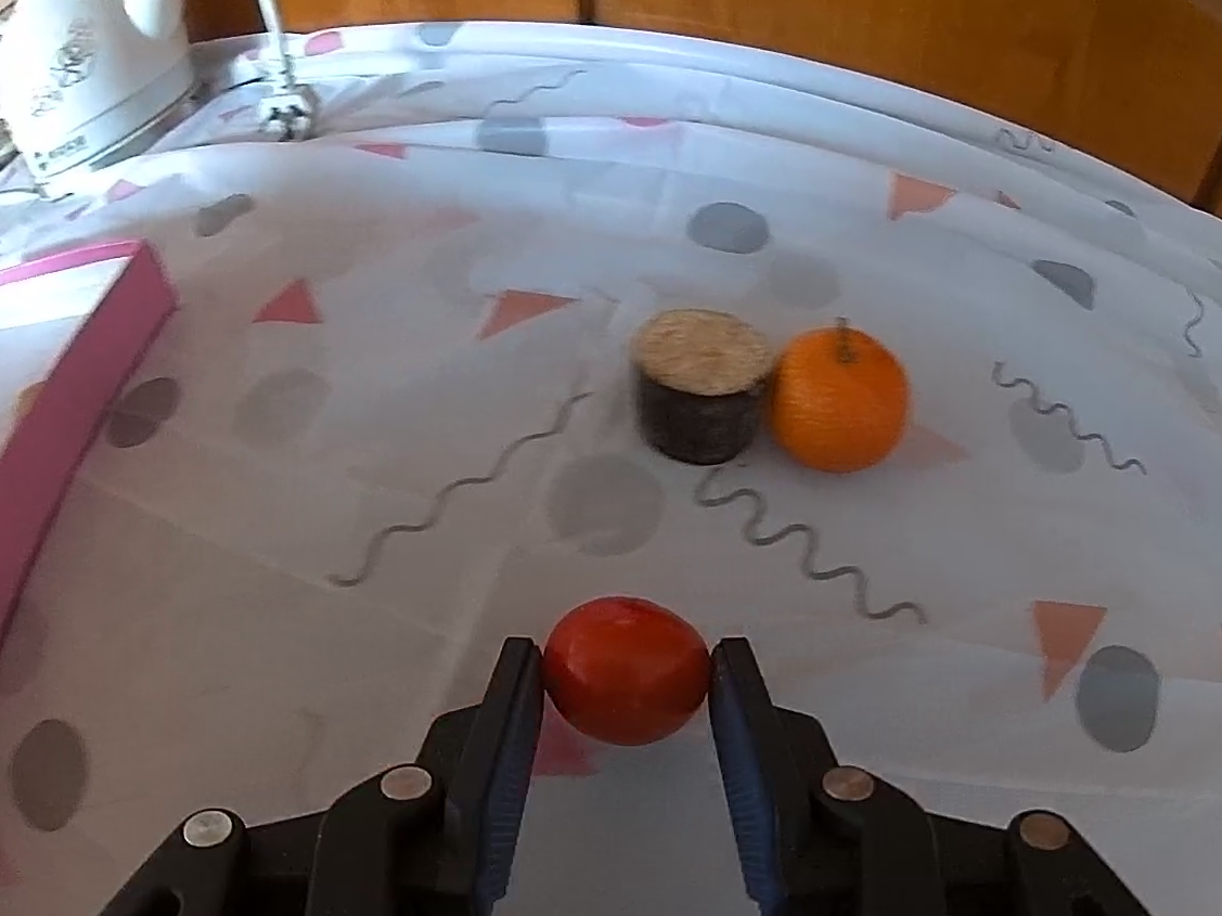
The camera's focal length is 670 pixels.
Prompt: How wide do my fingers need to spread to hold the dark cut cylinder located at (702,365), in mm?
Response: 33 millimetres wide.

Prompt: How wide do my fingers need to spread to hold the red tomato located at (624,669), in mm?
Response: 29 millimetres wide.

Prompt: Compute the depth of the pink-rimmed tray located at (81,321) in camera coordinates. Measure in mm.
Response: 162 millimetres or so.

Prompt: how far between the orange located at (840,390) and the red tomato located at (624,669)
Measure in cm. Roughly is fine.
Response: Close to 9 centimetres.

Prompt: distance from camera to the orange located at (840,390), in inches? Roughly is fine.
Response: Estimated at 6 inches.

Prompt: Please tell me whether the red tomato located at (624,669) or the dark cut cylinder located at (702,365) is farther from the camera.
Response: Probably the dark cut cylinder.

